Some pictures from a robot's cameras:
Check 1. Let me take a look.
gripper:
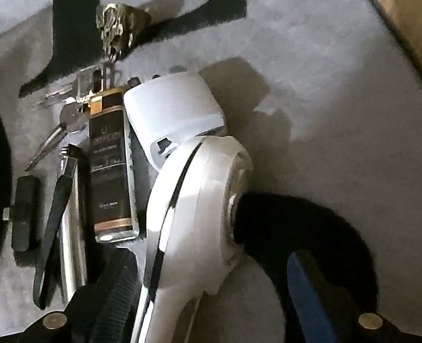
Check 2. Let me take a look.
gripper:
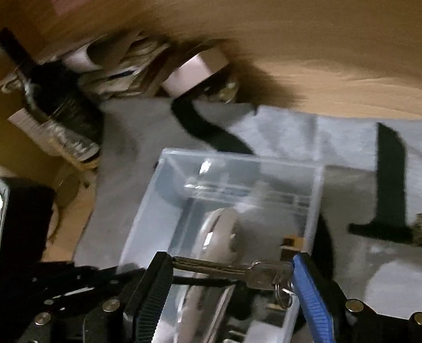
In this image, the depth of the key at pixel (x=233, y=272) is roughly 4.3 inches.
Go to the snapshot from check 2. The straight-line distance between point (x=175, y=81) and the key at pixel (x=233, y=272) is 9.9 inches.
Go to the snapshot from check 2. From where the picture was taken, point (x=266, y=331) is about 6.1 inches away.
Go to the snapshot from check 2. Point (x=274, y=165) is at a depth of 7.9 inches.
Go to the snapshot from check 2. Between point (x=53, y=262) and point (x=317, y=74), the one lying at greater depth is point (x=317, y=74).
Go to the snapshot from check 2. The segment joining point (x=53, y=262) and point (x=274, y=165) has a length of 8.4 inches.
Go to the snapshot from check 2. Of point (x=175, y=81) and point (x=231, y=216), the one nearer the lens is point (x=231, y=216).
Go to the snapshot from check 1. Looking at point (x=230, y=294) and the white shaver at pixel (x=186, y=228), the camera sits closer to the white shaver at pixel (x=186, y=228).
